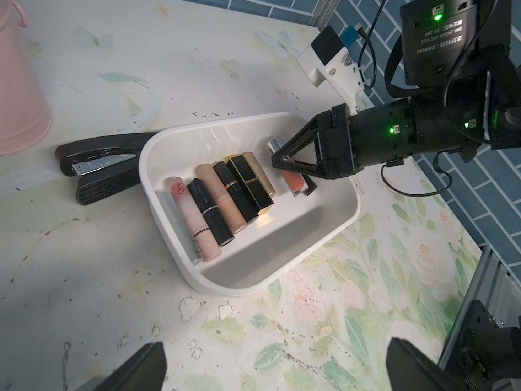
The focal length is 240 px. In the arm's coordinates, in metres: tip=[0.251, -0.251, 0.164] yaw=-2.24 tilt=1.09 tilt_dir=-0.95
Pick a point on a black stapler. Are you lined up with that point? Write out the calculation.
Black stapler: pixel (104, 166)
Going straight down, the gripper lands at: (193, 357)
Error right in the image ≈ -0.111 m
Error up in the image ≈ 0.140 m
Image right, in the arm's axes = (cos(yaw), sin(yaw)) = (cos(-2.24), sin(-2.24)) = (-0.620, -0.784)
Image up, in the arm's axes = (-sin(yaw), cos(yaw)) = (0.784, -0.620)
Move = error right × image right + error up × image up = -0.111 × (-0.620, -0.784) + 0.140 × (0.784, -0.620) = (0.179, 0.000) m
Target = tip + move = (0.251, -0.251) + (0.179, 0.000) = (0.430, -0.251) m
Length of the move = √(0.179² + 0.000²) = 0.179 m
Lined up (within 0.02 m)? 0.179 ≥ 0.02, so no
